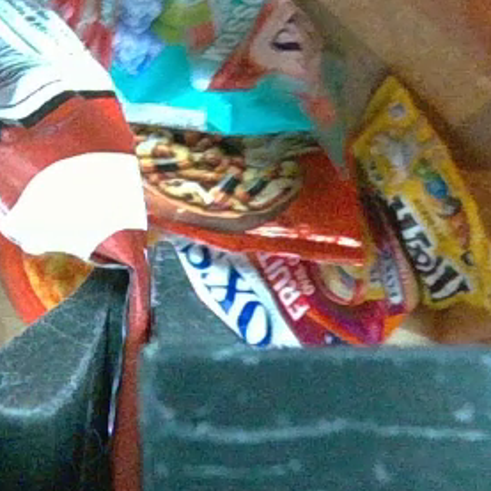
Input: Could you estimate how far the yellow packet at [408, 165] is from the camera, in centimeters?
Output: about 33.8 cm
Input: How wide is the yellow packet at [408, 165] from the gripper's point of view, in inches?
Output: about 1.5 in
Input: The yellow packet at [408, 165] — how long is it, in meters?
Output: about 0.117 m
